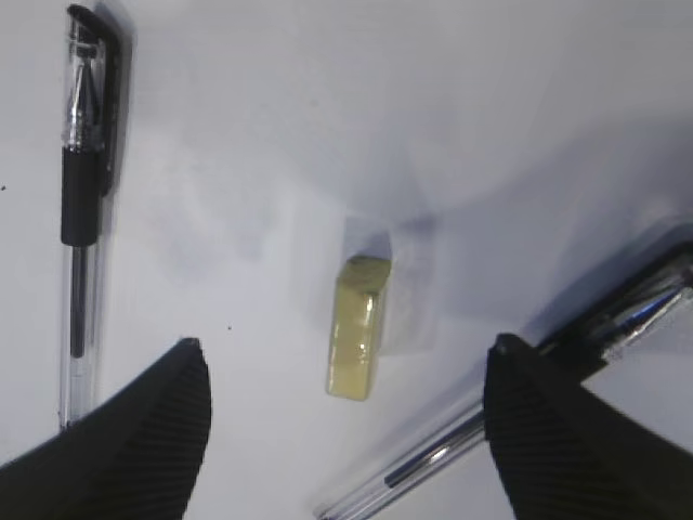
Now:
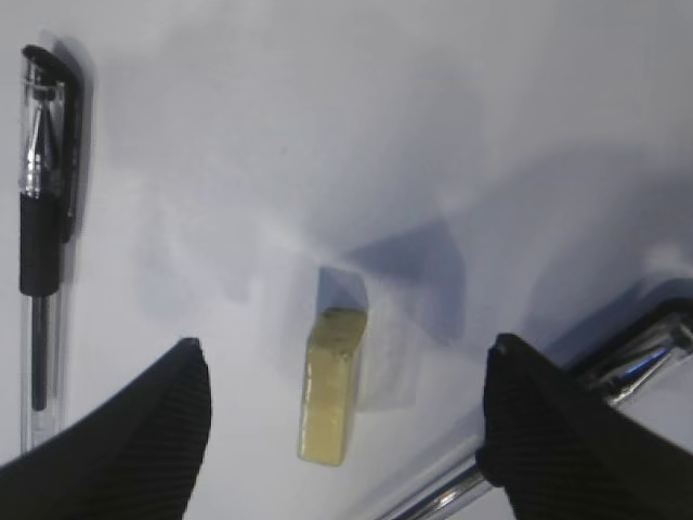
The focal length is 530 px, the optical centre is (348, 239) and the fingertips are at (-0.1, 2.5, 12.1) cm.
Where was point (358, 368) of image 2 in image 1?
[383, 311]
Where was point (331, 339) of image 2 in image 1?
[358, 281]
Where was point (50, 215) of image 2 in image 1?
[90, 168]
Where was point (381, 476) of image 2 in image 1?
[401, 417]
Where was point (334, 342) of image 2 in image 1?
[360, 284]
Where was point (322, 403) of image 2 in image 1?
[349, 341]
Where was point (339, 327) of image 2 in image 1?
[365, 271]
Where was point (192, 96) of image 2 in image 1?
[226, 55]
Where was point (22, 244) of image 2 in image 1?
[64, 196]
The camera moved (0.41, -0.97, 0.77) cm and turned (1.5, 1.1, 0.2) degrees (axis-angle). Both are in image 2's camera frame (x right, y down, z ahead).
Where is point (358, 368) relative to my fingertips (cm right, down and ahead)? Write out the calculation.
Same point in image 1: (383, 311)
Lens distortion: small
With the camera's turn undone = (383, 311) rotated by (-1.5, -1.1, -0.2) degrees = (373, 325)
Parallax in y = 325 - 368 = -43 px
Pixels from centre = 325 - 239 = 86 px
Depth = (focal length × move down - pixels from centre × move ahead) / parallax = (530 × (-0.97) - 86 × 0.77) / (-43) = (-514.1 - 66.22) / (-43) = -580.32 / (-43) = 13.5 cm
Right of the camera = (x - centre x) × depth / focal length = (358 - 348) × 13.5 / 530 = 0.3 cm
Down from the camera = (y - centre y) × depth / focal length = (368 - 239) × 13.5 / 530 = 3.3 cm
Offset = (right, down, depth) - fingertips = (0.3, 3.3, 13.5) - (-0.1, 2.5, 12.1) = (0.4, 0.8, 1.4) cm
Is that point where the fingertips would close? maybe
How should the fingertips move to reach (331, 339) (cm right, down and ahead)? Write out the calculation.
Same point in image 1: (358, 281)
Lens distortion: small
With the camera's turn undone = (358, 281) rotated by (-1.5, -1.1, -0.2) degrees = (348, 295)
Parallax in y = 295 - 339 = -44 px
Pixels from centre = 295 - 239 = 56 px
Depth = (focal length × move down - pixels from centre × move ahead) / parallax = (530 × (-0.97) - 56 × 0.77) / (-44) = (-514.1 - 43.12) / (-44) = -557.22 / (-44) = 12.7 cm
Right of the camera = (x - centre x) × depth / focal length = (331 - 348) × 12.7 / 530 = -0.4 cm
Down from the camera = (y - centre y) × depth / focal length = (339 - 239) × 12.7 / 530 = 2.4 cm
Offset = (right, down, depth) - fingertips = (-0.4, 2.4, 12.7) - (-0.1, 2.5, 12.1) = (-0.3, -0.1, 0.6) cm
Is that point where the fingertips would close? maybe
